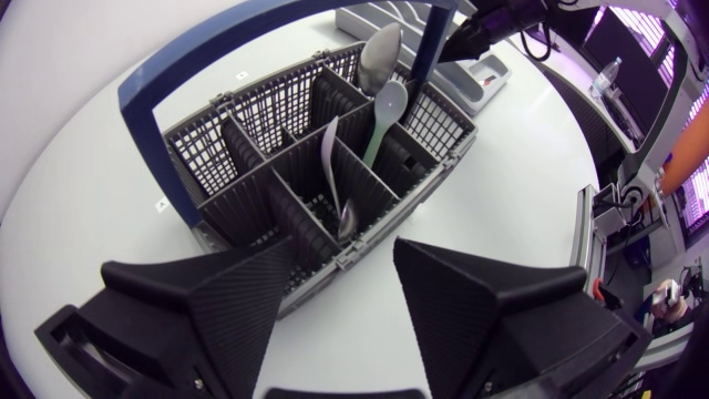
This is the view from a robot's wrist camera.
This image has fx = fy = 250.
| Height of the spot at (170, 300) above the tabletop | 19.8 centimetres |
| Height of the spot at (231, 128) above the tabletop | 10.3 centimetres |
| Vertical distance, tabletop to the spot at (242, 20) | 21.4 centimetres |
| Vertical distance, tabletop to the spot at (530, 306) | 20.6 centimetres |
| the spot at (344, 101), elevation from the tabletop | 9.5 centimetres |
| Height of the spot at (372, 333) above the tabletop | 0.0 centimetres |
